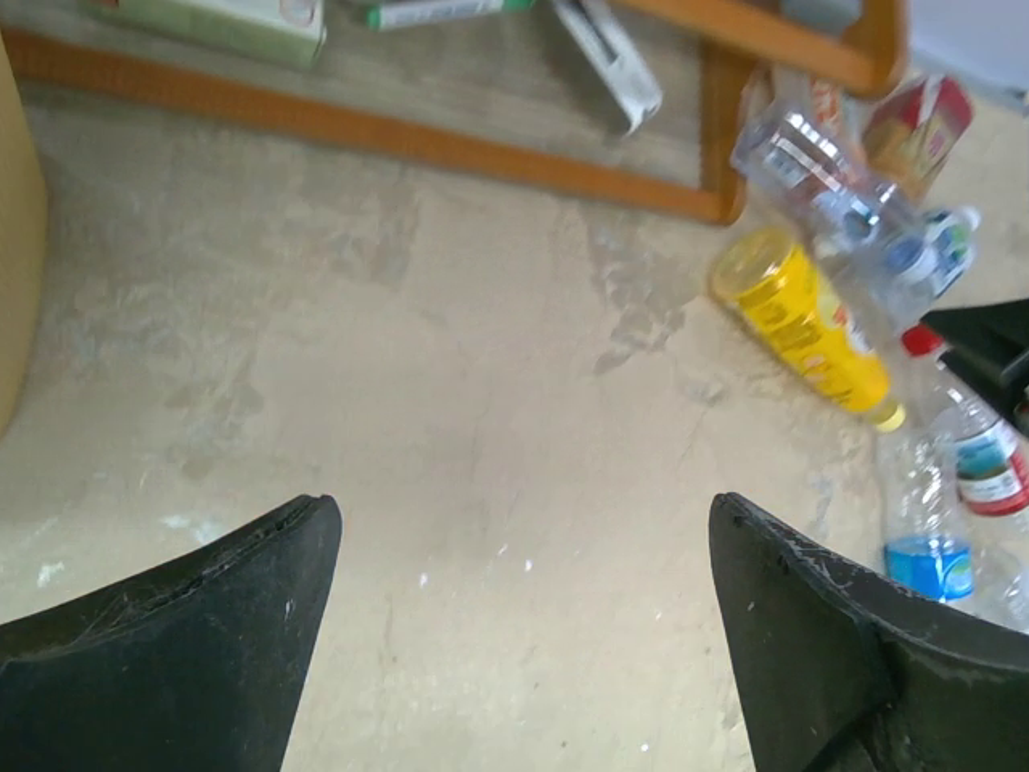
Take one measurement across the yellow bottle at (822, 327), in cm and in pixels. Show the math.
Real size ~ 5.9 cm
Edges: (788, 362), (845, 305)
Size in pixels = sqrt((845 - 788)**2 + (362 - 305)**2) = 81 px
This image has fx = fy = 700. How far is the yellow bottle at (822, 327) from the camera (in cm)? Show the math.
Depth = focal length * real size / size in pixels = 700 * 5.9 / 81 = 51.0 cm
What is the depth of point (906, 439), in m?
0.64
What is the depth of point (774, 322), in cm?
51.1
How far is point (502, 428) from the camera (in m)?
0.46
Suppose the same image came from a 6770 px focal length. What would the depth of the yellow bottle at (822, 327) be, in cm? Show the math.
Depth = focal length * real size / size in pixels = 6770 * 5.9 / 81 = 493.1 cm
